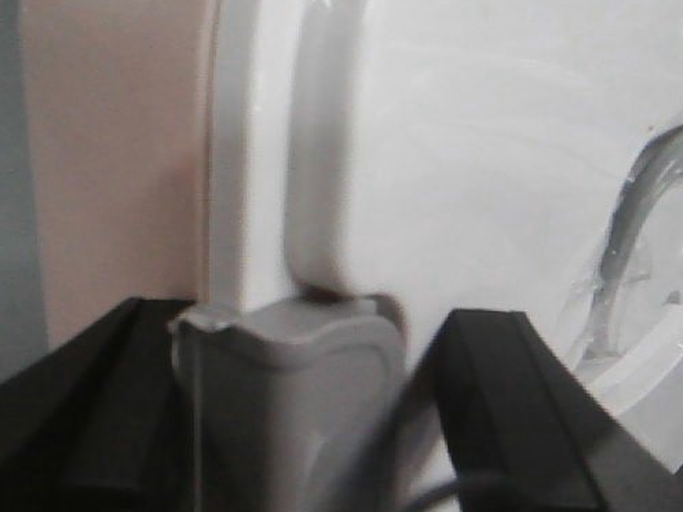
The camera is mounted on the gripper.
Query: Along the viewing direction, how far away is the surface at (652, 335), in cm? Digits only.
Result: 21.8
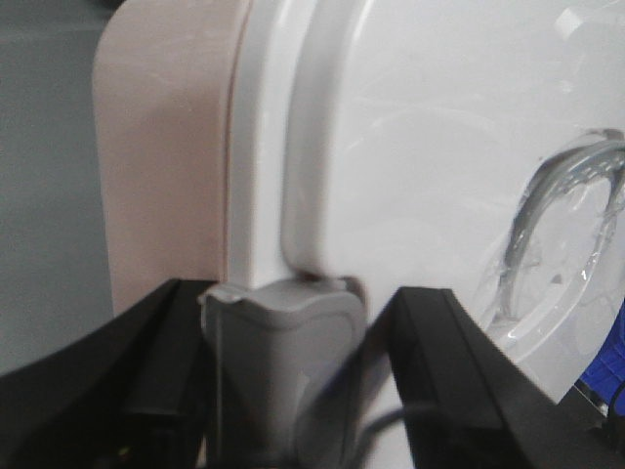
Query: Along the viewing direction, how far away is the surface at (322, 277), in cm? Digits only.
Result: 9.6
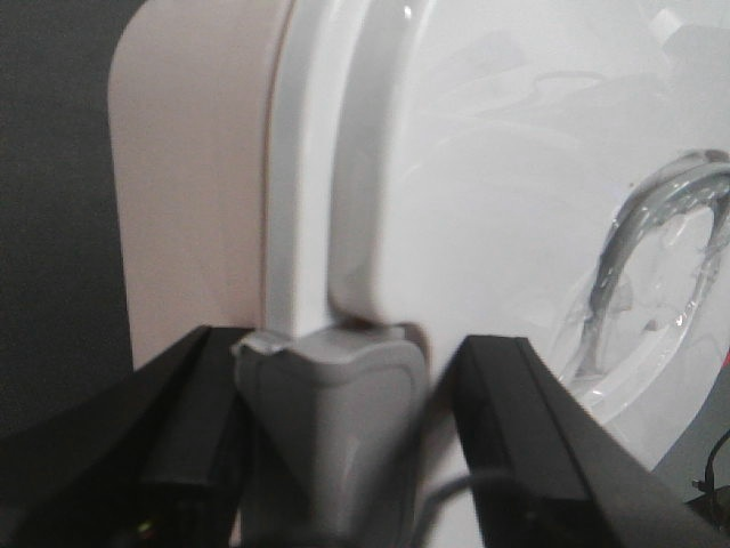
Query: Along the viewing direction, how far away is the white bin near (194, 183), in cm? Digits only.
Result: 10.3
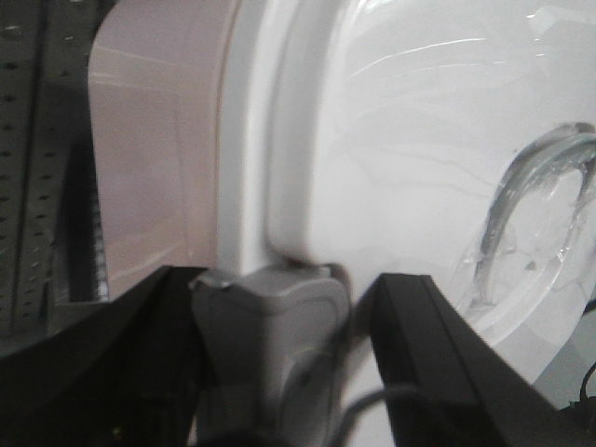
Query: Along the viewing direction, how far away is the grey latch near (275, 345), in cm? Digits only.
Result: 8.7
